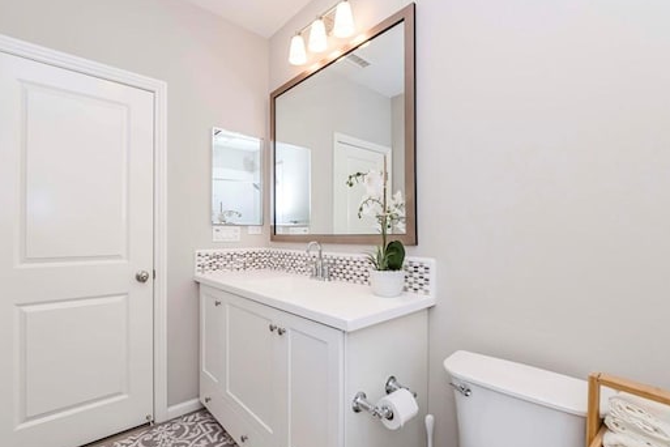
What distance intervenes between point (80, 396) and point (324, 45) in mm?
2284

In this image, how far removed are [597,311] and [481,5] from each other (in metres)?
1.14

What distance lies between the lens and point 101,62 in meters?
1.54

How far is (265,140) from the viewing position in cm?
226

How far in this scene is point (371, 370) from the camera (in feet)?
3.42

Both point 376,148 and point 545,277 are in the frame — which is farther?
point 376,148

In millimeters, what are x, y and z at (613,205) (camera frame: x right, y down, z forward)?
(792, -48, 972)

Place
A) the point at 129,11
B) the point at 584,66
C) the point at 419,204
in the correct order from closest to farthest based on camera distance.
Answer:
the point at 584,66, the point at 419,204, the point at 129,11

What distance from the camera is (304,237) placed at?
1946mm

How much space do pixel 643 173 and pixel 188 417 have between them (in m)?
2.32

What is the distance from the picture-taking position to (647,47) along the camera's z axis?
942 mm

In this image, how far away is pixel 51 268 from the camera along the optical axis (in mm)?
1365

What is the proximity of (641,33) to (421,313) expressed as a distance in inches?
42.4

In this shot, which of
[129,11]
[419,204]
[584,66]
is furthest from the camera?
[129,11]

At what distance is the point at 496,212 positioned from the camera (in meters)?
1.18

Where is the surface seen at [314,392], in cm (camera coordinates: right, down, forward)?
(-8, 59, 104)

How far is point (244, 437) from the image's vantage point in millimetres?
1380

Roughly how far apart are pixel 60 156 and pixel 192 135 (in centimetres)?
69

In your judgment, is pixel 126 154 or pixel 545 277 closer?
pixel 545 277

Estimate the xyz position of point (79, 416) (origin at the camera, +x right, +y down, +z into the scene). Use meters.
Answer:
(-1.31, 0.99, 1.41)

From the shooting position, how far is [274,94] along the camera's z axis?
7.14ft

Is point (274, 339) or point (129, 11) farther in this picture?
point (129, 11)

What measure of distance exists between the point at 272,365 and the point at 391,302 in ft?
1.79
